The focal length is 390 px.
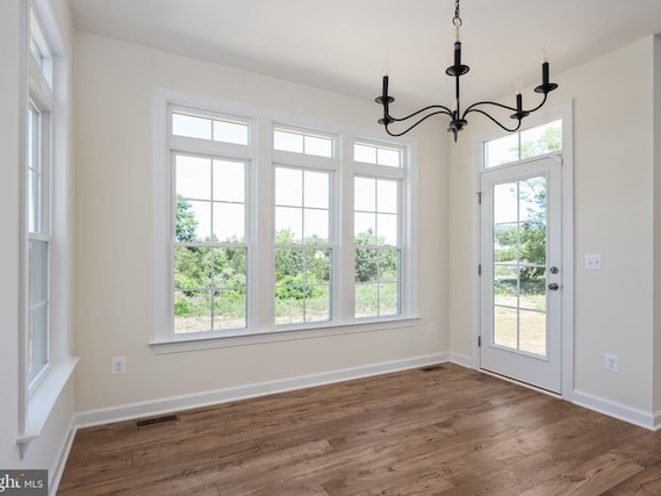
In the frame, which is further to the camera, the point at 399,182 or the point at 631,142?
the point at 399,182

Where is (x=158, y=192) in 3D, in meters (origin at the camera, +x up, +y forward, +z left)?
(0.42, 2.98, 1.29)

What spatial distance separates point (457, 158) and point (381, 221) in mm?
1137

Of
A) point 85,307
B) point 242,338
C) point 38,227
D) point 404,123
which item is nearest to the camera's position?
point 38,227

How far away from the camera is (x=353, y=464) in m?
2.24

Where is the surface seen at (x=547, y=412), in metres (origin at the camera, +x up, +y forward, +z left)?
(-1.24, 2.92, -1.64)

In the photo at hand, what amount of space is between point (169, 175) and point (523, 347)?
11.2ft

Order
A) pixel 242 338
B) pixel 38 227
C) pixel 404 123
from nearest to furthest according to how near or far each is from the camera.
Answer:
pixel 38 227
pixel 242 338
pixel 404 123

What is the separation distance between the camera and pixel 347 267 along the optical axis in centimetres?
377

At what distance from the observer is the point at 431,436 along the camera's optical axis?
101 inches

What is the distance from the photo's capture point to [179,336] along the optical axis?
3092 mm

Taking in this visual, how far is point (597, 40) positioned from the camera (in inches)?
108

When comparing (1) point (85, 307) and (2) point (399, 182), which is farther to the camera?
(2) point (399, 182)

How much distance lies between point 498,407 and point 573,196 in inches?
70.6

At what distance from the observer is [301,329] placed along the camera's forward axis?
11.5 ft

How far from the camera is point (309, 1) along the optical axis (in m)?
2.41

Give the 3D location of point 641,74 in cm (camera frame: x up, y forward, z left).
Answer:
(123, 274, -222)

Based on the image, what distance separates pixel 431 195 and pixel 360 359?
6.22 feet

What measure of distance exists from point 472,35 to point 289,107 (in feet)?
5.15

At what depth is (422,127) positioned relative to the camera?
13.7 ft

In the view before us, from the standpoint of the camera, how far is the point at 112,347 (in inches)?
112

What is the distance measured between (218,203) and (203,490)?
204 cm
